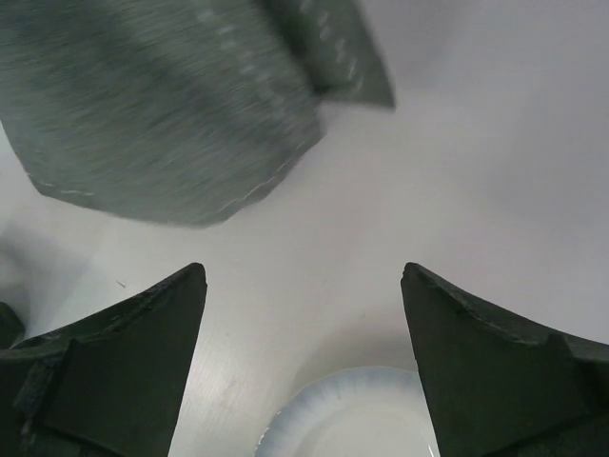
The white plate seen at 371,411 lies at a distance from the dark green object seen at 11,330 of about 0.32m.
